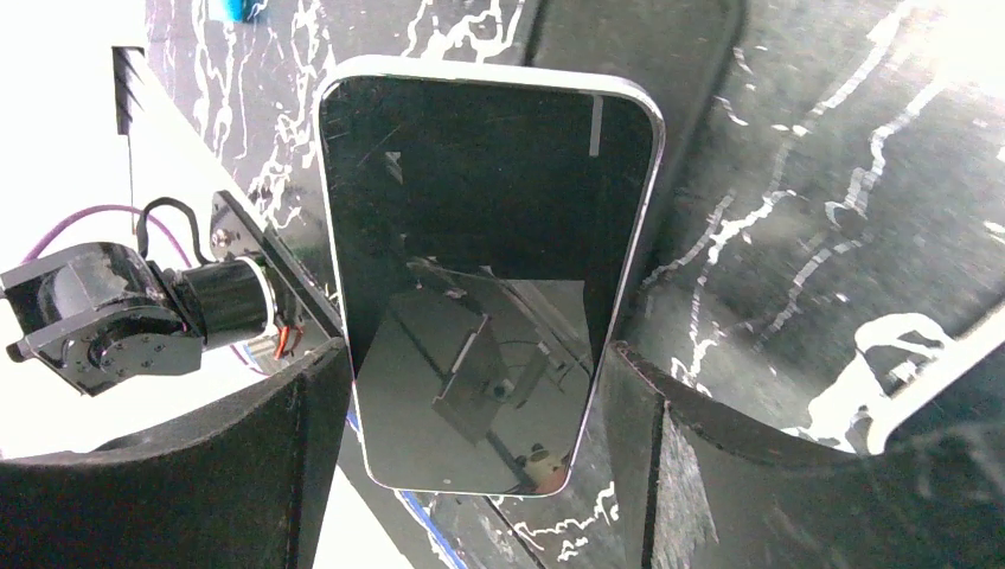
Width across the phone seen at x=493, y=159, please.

7.1 centimetres.

